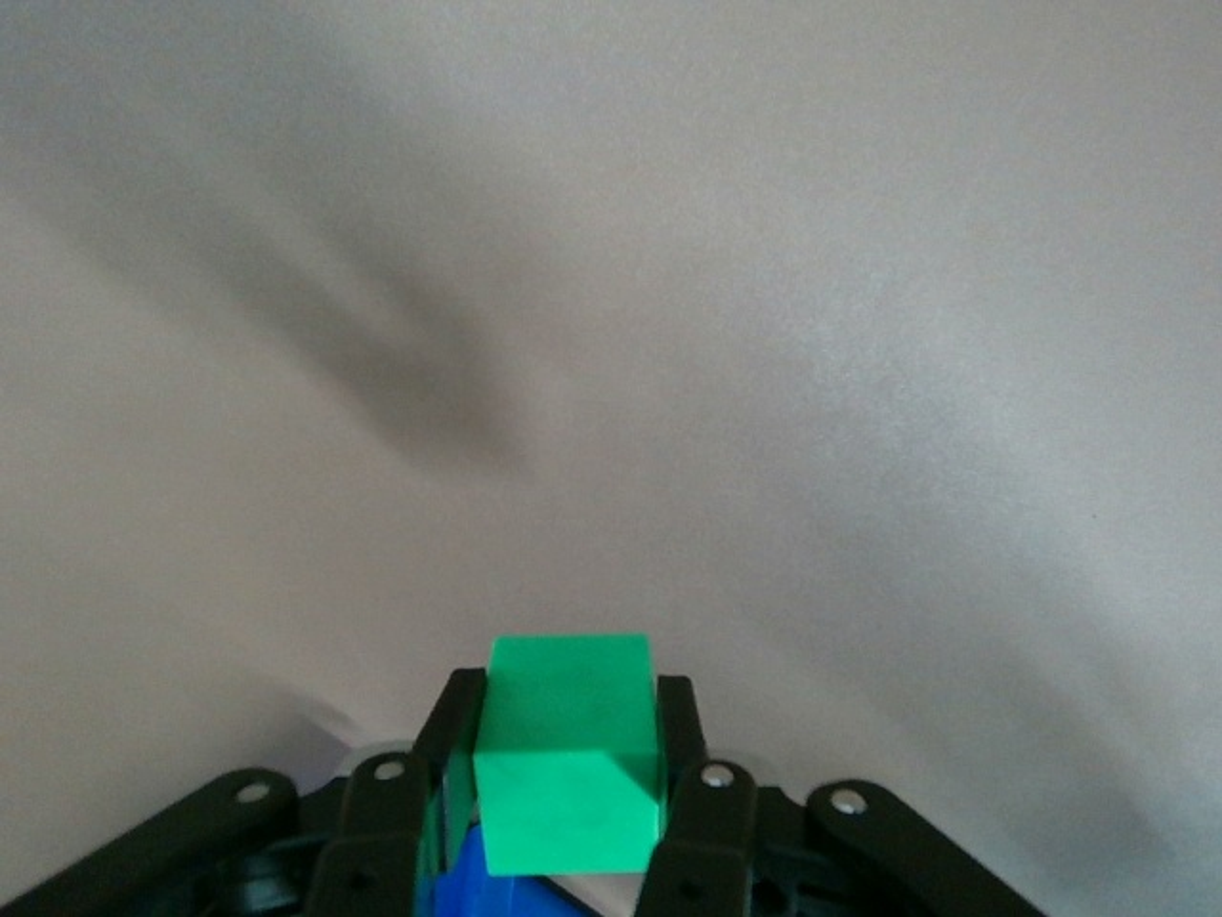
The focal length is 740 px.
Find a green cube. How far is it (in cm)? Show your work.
Location: (568, 751)
Endpoints: (566, 637), (571, 873)
Apparent size = √((571 - 566)² + (873 - 637)²) = 236 px
True size ≈ 4.5 cm
Depth = focal length × true size / apparent size = 740 × 4.5 / 236 = 14.1 cm
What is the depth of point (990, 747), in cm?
30.8
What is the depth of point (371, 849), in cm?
9.1
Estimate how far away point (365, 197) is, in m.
0.214
